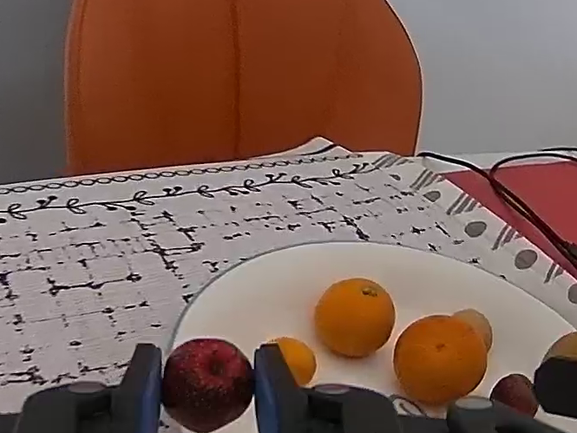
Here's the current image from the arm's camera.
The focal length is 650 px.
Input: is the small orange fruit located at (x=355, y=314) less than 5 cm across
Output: Yes.
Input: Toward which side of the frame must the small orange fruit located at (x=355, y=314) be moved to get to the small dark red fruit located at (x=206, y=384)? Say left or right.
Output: Left.
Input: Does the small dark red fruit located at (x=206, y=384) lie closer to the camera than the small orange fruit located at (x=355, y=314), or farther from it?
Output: Closer.
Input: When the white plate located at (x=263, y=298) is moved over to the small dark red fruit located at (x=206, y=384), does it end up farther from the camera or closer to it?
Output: Closer.
